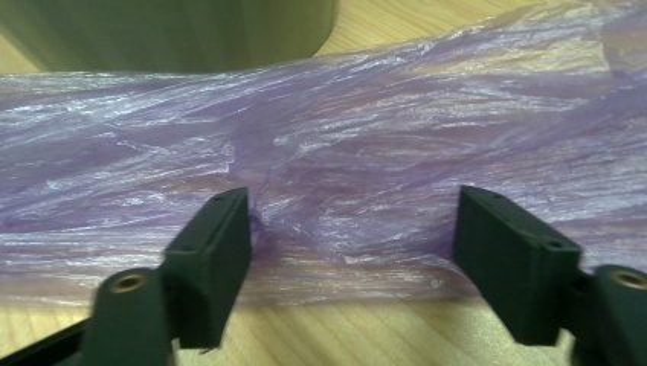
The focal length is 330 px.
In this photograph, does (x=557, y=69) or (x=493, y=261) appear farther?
(x=557, y=69)

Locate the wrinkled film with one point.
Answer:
(344, 138)

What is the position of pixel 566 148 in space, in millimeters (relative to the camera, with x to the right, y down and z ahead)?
(83, -12, 112)

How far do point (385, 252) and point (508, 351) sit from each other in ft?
0.14

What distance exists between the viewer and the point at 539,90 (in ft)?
0.43

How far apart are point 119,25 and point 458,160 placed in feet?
0.41

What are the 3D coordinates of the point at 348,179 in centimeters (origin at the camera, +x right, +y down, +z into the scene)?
(0.8, -0.1, 10.3)

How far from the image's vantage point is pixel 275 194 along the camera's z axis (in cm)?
10.0

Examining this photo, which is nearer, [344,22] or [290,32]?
[290,32]

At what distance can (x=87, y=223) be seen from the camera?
0.10 metres

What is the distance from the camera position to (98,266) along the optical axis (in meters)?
0.10

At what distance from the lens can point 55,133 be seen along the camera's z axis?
0.383 feet

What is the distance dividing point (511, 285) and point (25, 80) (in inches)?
7.37

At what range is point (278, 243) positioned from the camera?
95 millimetres

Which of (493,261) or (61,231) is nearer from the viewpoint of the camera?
(493,261)

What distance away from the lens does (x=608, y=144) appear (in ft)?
0.37

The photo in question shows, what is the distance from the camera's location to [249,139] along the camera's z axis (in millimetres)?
115

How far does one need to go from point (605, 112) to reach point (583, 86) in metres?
0.02
